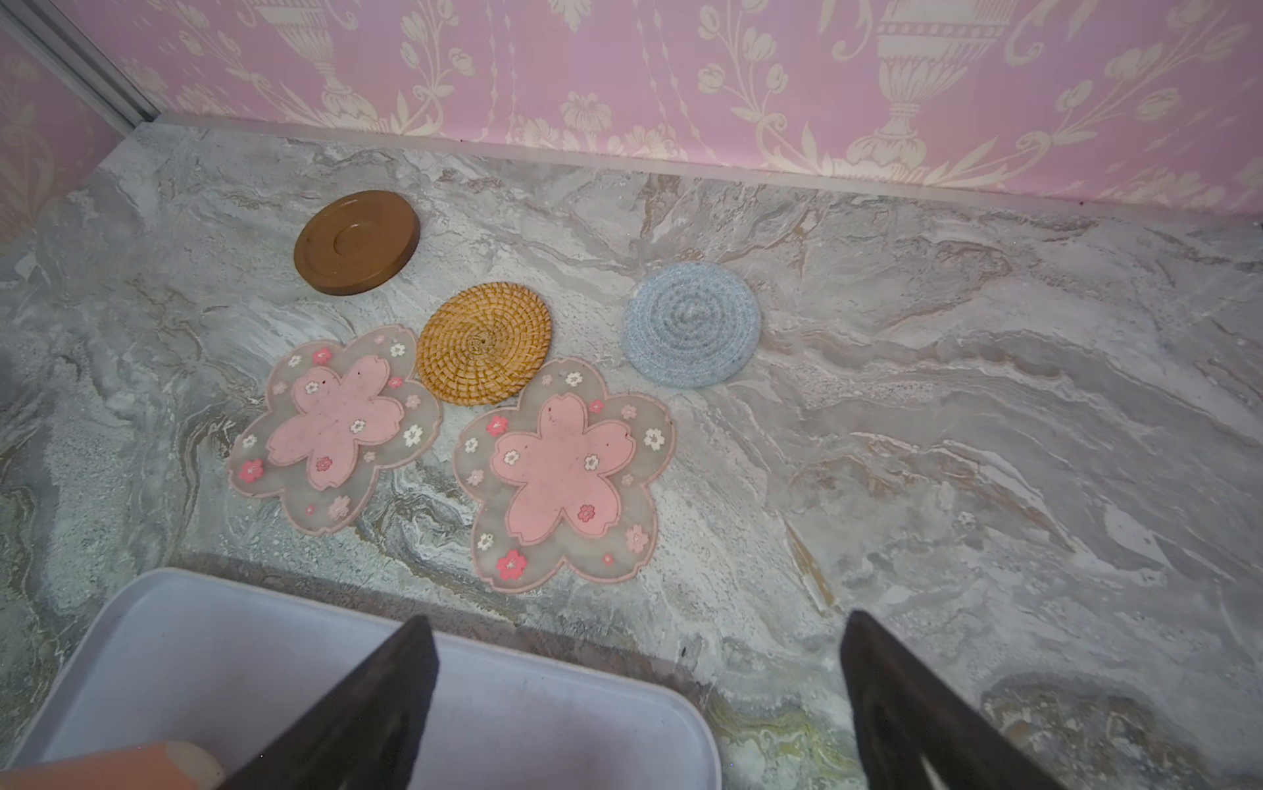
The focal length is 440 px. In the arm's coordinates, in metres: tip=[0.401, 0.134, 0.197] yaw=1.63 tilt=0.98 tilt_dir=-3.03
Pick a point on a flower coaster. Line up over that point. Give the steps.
Flower coaster: pixel (559, 459)
Spot straight below the gripper: (657, 652)
Offset right in the picture ≈ -0.066 m
Offset up in the picture ≈ 0.109 m
Picture right, in the arm's axes = (cos(yaw), sin(yaw)) = (cos(1.63), sin(1.63)) = (-0.059, 0.998)
Picture up, in the arm's axes = (-sin(yaw), cos(yaw)) = (-0.998, -0.059)
Move = offset right * picture right + offset up * picture up = -0.066 * (-0.059, 0.998) + 0.109 * (-0.998, -0.059) = (-0.105, -0.072) m
Target = tip + move = (0.401, 0.134) + (-0.105, -0.072) = (0.296, 0.062) m
Distance to move = sqrt((-0.105)^2 + (-0.072)^2) = 0.127 m
Already lined up (within 0.02 m)? 0.127 >= 0.02, so no
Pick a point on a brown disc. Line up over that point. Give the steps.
Brown disc: pixel (357, 242)
Spot straight below the gripper: (657, 652)
Offset right in the picture ≈ -0.268 m
Offset up in the picture ≈ 0.302 m
Picture right, in the arm's axes = (cos(yaw), sin(yaw)) = (cos(1.63), sin(1.63)) = (-0.059, 0.998)
Picture up, in the arm's axes = (-sin(yaw), cos(yaw)) = (-0.998, -0.059)
Move = offset right * picture right + offset up * picture up = -0.268 * (-0.059, 0.998) + 0.302 * (-0.998, -0.059) = (-0.286, -0.285) m
Target = tip + move = (0.401, 0.134) + (-0.286, -0.285) = (0.115, -0.151) m
Distance to move = sqrt((-0.286)^2 + (-0.285)^2) = 0.404 m
Already lined up (within 0.02 m)? 0.404 >= 0.02, so no
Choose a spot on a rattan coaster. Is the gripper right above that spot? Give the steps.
Rattan coaster: pixel (489, 333)
Spot straight below the gripper: (657, 652)
Offset right in the picture ≈ -0.130 m
Offset up in the picture ≈ 0.206 m
Picture right, in the arm's axes = (cos(yaw), sin(yaw)) = (cos(1.63), sin(1.63)) = (-0.059, 0.998)
Picture up, in the arm's axes = (-sin(yaw), cos(yaw)) = (-0.998, -0.059)
Move = offset right * picture right + offset up * picture up = -0.130 * (-0.059, 0.998) + 0.206 * (-0.998, -0.059) = (-0.198, -0.142) m
Target = tip + move = (0.401, 0.134) + (-0.198, -0.142) = (0.203, -0.008) m
Distance to move = sqrt((-0.198)^2 + (-0.142)^2) = 0.244 m
Lined up (within 0.02 m)? 0.244 >= 0.02, so no
